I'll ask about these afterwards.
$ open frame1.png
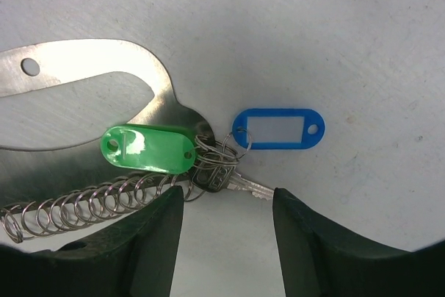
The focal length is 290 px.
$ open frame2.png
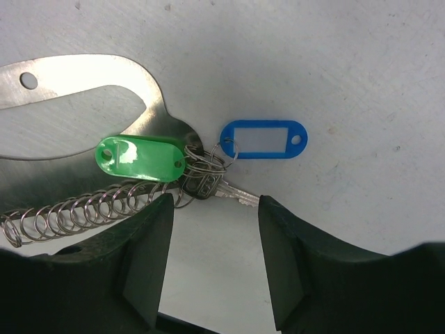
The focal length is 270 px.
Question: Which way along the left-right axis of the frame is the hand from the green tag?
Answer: Right

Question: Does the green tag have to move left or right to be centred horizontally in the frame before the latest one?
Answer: Right

